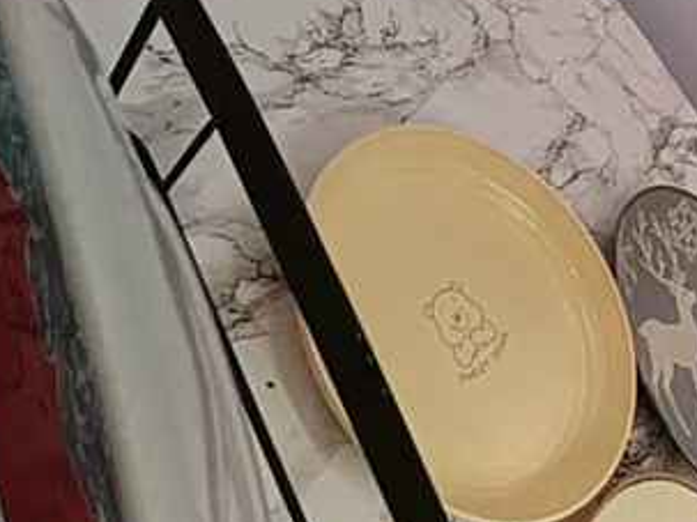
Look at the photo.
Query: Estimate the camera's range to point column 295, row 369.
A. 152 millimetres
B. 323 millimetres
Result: B. 323 millimetres
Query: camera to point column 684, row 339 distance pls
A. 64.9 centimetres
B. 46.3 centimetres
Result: B. 46.3 centimetres
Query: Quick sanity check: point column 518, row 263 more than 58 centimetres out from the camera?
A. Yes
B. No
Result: B. No
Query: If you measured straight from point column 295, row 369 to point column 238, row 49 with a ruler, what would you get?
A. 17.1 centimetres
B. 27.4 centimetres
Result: A. 17.1 centimetres
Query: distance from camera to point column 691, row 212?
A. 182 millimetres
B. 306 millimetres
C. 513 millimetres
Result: C. 513 millimetres
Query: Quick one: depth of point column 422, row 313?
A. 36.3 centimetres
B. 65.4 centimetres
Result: A. 36.3 centimetres
